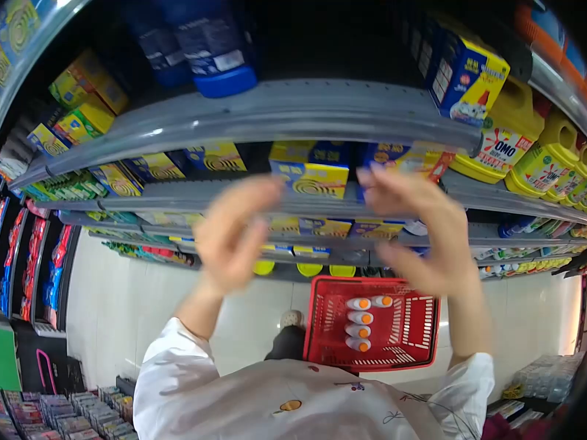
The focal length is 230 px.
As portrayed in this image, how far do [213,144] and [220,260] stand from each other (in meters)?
0.30

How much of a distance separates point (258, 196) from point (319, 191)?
0.26 m

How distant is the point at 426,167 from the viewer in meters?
0.29

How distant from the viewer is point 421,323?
67.6 centimetres

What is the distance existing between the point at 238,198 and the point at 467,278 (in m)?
0.21

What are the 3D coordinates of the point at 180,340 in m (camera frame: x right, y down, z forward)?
(-0.157, 0.172, 0.258)

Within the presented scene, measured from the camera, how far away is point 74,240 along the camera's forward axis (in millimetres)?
1429

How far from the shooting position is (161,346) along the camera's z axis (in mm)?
251

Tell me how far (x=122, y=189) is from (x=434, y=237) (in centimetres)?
64.6

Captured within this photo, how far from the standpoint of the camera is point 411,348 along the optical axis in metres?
0.68

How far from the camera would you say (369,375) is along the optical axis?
539 millimetres

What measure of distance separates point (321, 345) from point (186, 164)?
0.72m

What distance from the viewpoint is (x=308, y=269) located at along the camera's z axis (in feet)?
3.81

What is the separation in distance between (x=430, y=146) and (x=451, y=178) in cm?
11.2

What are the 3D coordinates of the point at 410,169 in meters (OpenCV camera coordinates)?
(0.177, -0.074, 0.302)

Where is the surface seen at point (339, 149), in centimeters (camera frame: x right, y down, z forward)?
(8.0, -12.1, 36.9)

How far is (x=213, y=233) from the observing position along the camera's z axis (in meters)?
0.18

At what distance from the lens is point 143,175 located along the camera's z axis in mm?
493
